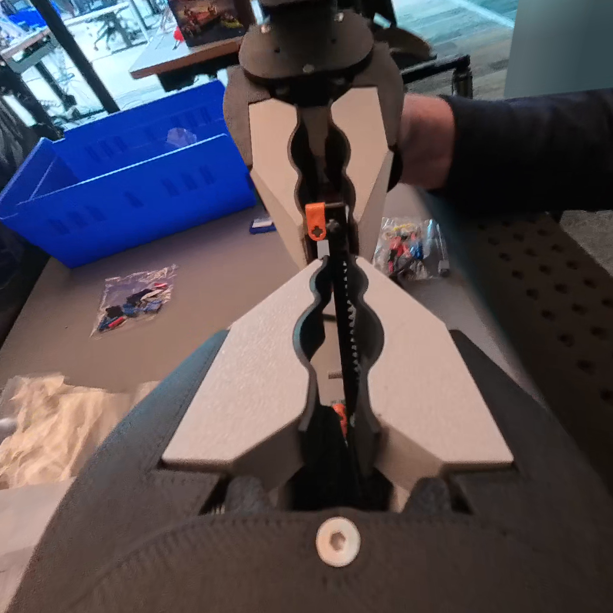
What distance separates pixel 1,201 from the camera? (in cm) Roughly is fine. Around 44 cm
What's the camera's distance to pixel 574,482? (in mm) Around 56 mm
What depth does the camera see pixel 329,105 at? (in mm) Around 194 mm
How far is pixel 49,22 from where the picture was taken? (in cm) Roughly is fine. Around 115 cm
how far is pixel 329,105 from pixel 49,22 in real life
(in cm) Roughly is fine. Around 146 cm
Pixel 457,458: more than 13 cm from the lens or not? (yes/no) No
